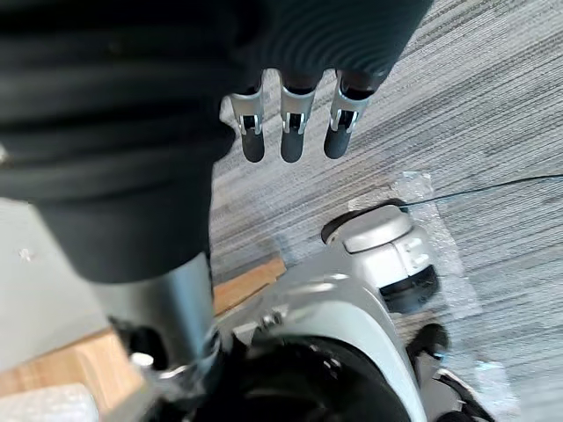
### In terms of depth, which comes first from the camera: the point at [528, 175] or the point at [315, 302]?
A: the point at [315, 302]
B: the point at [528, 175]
A

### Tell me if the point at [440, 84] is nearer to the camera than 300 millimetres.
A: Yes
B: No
B

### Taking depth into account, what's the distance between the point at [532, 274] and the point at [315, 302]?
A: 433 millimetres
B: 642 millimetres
B

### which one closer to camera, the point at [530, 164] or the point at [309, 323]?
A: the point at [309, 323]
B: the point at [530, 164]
A

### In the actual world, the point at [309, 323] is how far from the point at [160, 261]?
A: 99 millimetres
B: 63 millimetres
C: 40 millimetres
A

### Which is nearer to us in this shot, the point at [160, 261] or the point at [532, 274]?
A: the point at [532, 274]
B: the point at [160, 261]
B

